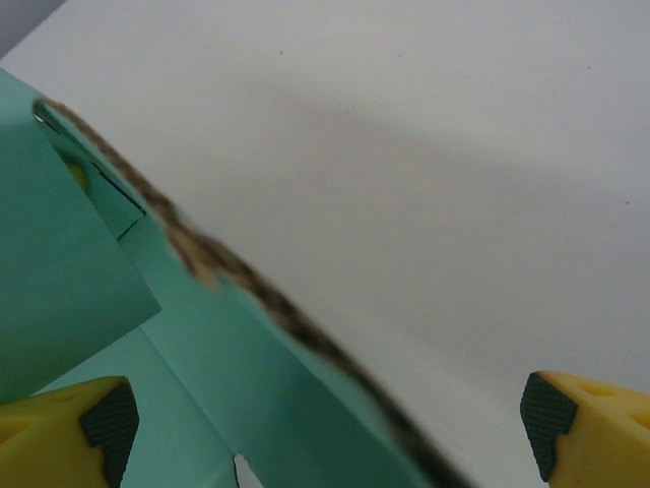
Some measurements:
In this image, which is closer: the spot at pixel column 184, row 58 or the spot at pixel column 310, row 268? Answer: The spot at pixel column 310, row 268
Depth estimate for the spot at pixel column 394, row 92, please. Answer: 31.3 centimeters
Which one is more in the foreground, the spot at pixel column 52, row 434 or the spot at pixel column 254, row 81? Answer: The spot at pixel column 52, row 434
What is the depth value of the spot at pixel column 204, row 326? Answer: 26.3 centimeters
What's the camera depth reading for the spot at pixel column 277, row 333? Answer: 25.2 centimeters
